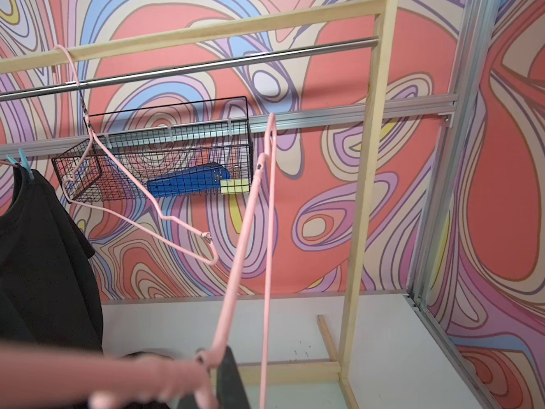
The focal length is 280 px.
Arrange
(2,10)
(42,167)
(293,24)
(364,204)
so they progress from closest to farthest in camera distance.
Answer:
1. (293,24)
2. (364,204)
3. (2,10)
4. (42,167)

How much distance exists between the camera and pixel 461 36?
1.982 ft

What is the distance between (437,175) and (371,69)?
434 mm

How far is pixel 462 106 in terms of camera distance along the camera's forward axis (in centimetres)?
63.0

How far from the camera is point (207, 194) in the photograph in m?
0.691

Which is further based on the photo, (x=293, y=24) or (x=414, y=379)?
(x=414, y=379)

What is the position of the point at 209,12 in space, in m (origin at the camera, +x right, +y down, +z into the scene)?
(-0.130, -0.359, 0.541)

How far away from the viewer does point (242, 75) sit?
58.8 cm

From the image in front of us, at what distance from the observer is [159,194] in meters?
0.487

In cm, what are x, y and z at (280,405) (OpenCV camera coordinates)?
(1.0, 36.1, 54.6)

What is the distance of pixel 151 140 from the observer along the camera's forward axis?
1.871ft

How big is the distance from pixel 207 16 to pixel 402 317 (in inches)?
30.61

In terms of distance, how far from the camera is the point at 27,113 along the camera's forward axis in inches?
21.78

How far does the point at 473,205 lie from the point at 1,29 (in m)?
1.042

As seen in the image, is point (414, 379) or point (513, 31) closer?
point (513, 31)

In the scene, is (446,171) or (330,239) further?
(330,239)

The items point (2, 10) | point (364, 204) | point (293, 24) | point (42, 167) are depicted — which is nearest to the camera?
point (293, 24)

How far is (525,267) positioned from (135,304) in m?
0.847

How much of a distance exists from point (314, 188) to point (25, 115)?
72.1 centimetres

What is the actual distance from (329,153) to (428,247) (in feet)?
1.111

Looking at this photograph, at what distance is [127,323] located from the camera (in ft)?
2.265

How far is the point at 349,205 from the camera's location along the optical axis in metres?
0.744

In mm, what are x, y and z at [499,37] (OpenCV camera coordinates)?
(377, -267, 564)
